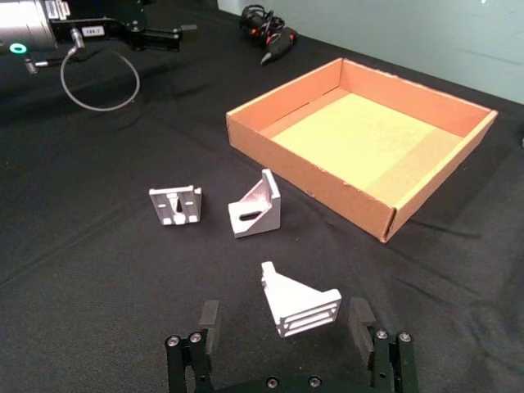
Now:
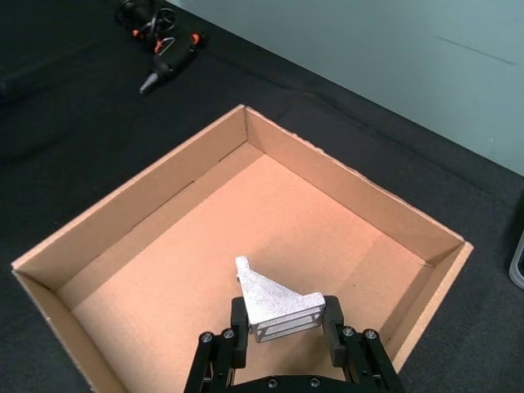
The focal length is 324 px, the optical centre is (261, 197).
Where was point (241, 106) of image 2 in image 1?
[340, 59]
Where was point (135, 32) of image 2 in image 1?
[253, 31]
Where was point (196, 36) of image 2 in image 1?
[291, 36]
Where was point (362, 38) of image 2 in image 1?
[398, 57]
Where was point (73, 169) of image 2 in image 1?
[226, 98]
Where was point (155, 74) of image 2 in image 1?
[269, 53]
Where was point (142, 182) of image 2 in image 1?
[287, 89]
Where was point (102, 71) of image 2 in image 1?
[229, 55]
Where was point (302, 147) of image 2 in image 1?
[382, 78]
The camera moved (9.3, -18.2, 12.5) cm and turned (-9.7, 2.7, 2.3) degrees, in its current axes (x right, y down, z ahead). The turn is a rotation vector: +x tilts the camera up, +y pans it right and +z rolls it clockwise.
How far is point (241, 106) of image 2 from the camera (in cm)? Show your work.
In image 1: (340, 59)
Lens distortion: small
Corrected for the turn = (340, 59) rotated by (9.7, -2.7, -2.3) degrees = (323, -13)
Parallax in y = -13 - 106 = -119 px
Pixels from centre = -13 - 197 = -210 px
Depth = (focal length * move down - pixels from centre * move ahead) / parallax = (324 * (-18.2) - (-210) * 12.5) / (-119) = (-5896.8 - (-2625)) / (-119) = -3271.8 / (-119) = 27.5 cm
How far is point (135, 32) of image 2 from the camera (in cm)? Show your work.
In image 1: (253, 31)
Lens distortion: small
Corrected for the turn = (253, 31) rotated by (9.7, -2.7, -2.3) degrees = (227, -45)
Parallax in x = 227 - 135 = 92 px
Pixels from centre = 227 - 261 = -34 px
Depth = (focal length * move right - pixels from centre * move ahead) / parallax = (324 * 9.3 - (-34) * 12.5) / 92 = (3013.2 - (-425)) / 92 = 3438.2 / 92 = 37.4 cm
